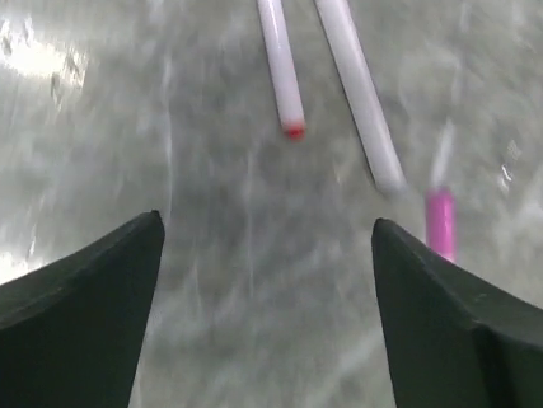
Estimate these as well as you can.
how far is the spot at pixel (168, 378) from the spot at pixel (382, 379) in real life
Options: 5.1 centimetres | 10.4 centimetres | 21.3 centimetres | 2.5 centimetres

10.4 centimetres

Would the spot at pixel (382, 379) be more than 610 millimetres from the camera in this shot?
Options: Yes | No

No

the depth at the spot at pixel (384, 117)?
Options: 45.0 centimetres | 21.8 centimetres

21.8 centimetres

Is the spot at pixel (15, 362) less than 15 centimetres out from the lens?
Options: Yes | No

Yes

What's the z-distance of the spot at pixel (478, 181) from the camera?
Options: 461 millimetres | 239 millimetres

239 millimetres

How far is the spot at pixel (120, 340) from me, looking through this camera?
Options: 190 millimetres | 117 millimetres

117 millimetres

